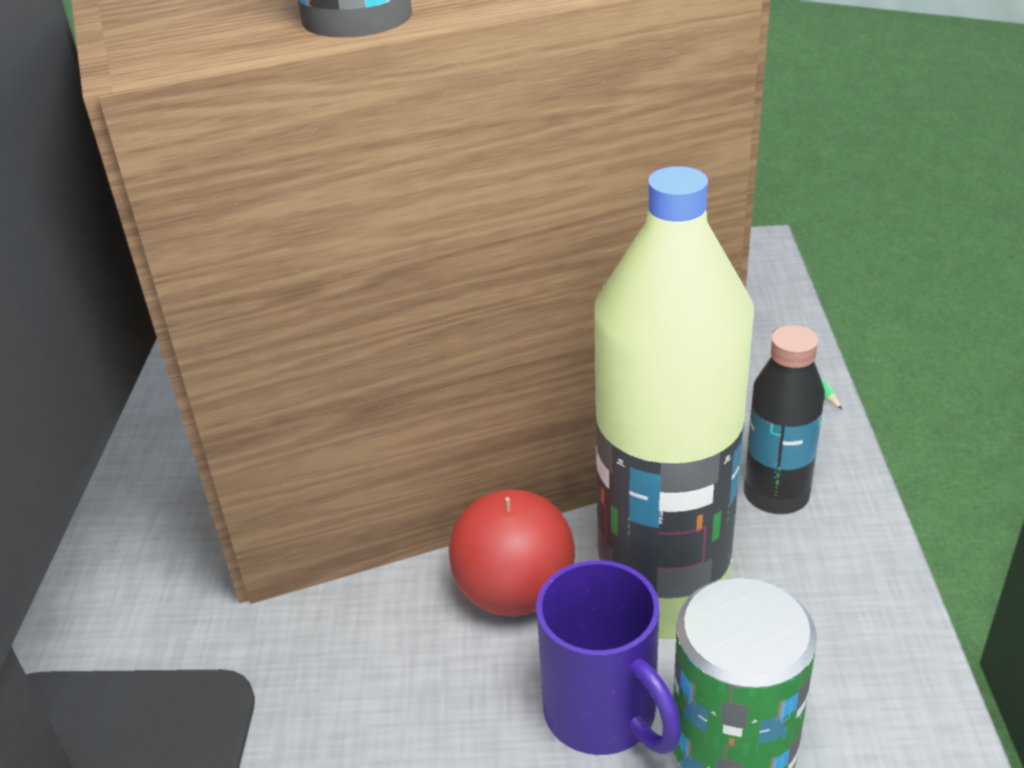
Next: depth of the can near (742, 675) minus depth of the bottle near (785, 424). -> approximately -19.0 centimetres
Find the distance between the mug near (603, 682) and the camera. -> approximately 63.1 centimetres
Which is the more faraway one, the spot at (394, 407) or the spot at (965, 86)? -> the spot at (965, 86)
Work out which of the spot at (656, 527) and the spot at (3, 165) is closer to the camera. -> the spot at (3, 165)
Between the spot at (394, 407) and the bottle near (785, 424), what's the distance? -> approximately 26.6 centimetres
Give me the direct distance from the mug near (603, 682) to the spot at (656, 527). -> approximately 10.0 centimetres
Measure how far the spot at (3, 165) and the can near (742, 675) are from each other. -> approximately 45.9 centimetres
